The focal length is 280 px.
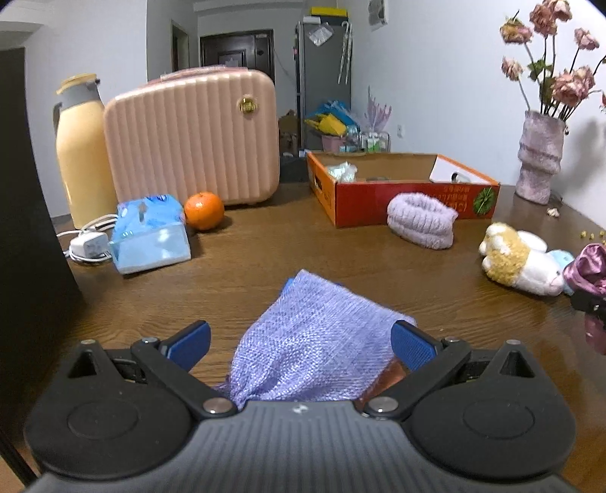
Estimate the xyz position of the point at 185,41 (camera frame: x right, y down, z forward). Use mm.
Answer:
(-1622, -2940, 2872)

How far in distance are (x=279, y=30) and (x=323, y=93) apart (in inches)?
83.27

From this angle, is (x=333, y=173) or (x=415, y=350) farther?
(x=333, y=173)

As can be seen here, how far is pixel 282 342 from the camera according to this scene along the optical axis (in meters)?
0.140

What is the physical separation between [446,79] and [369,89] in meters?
1.184

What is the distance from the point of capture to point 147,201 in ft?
1.181

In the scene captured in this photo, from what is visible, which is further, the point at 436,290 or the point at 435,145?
the point at 435,145

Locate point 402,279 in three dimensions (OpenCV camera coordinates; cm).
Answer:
(11.4, 2.9, 30.6)

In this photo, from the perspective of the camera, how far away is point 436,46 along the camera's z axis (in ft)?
3.644

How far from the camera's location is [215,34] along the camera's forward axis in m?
3.336

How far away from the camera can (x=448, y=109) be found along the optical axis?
118.7cm

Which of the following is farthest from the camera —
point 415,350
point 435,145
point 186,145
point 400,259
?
point 435,145

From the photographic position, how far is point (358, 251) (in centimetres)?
35.9

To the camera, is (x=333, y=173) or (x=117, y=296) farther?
(x=333, y=173)

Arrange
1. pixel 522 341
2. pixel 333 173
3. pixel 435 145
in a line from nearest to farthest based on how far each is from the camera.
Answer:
pixel 522 341 < pixel 333 173 < pixel 435 145

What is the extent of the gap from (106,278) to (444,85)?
1606mm

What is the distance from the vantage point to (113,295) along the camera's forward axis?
0.930 feet

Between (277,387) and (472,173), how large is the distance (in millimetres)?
567

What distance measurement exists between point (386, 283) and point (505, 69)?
0.676 metres

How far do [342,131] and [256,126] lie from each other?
7.329 ft

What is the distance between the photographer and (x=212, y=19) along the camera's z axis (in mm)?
3166

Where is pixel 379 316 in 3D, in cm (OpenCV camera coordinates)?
(4.8, 3.9, 16.8)

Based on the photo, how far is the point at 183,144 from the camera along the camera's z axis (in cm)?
40.4
